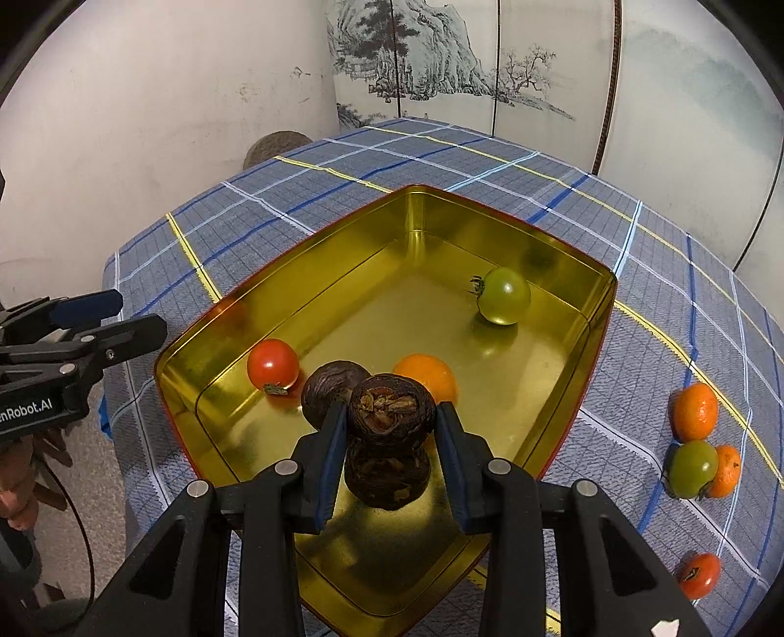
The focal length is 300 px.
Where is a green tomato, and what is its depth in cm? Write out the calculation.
Location: (504, 293)
Endpoints: (496, 267), (510, 324)
Span in the image = sqrt((510 - 496)**2 + (324 - 267)**2) = 59 px
True span ~ 3.6 cm
Distance from the camera = focal length * true span / span in the image = 300 * 3.6 / 59 = 18.3 cm
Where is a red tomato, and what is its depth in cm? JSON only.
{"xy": [273, 366], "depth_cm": 15.3}
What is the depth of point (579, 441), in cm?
14.0
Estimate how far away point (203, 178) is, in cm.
119.9
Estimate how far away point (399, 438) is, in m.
0.107
